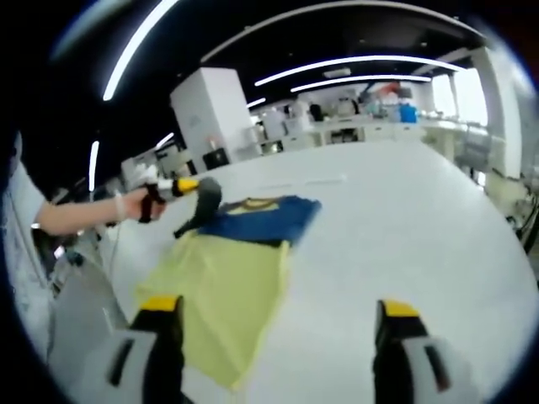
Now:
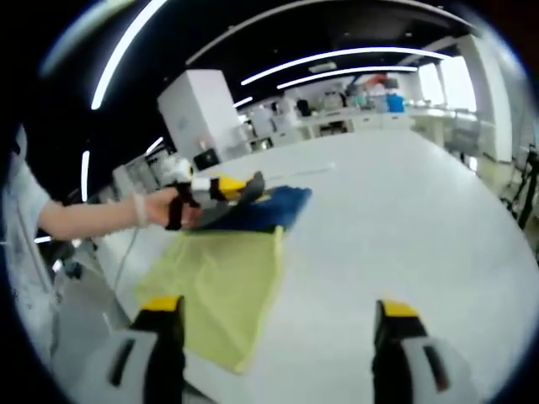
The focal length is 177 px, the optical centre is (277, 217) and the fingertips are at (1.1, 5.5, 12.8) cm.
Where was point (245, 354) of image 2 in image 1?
[242, 372]
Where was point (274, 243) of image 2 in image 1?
[280, 257]
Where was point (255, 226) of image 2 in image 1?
[261, 237]
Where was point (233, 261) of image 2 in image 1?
[236, 272]
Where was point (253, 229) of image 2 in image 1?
[259, 240]
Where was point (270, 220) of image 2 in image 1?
[277, 232]
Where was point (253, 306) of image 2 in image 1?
[254, 323]
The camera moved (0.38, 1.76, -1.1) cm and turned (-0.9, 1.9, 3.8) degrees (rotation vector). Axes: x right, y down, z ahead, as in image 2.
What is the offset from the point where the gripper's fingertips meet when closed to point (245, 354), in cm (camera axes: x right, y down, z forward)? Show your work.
Same point in image 1: (242, 372)
Lens distortion: too large to triangulate
Depth ≈ 15.0 cm
Right of the camera ≈ -3.5 cm
Down from the camera ≈ 15.2 cm
Offset = (right, down, depth) - fingertips = (-3.5, 15.2, 15.0) - (1.1, 5.5, 12.8) = (-4.6, 9.7, 2.2) cm
Between the fingers? no
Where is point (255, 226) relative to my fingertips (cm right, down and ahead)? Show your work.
Same point in image 1: (261, 237)
Lens distortion: small
With the camera's turn undone = (261, 237) rotated by (0.9, -1.9, -3.8) degrees = (256, 235)
Parallax in y = 235 - 226 = 9 px, too small to triangulate
Depth ≈ 35.4 cm
Right of the camera = (x - centre x) * depth / focal length = (255 - 277) * 35.4 / 177 = -4.4 cm
Down from the camera = (y - centre y) * depth / focal length = (226 - 217) * 35.4 / 177 = 1.8 cm
Offset = (right, down, depth) - fingertips = (-4.4, 1.8, 35.4) - (1.1, 5.5, 12.8) = (-5.5, -3.7, 22.6) cm
Between the fingers? no
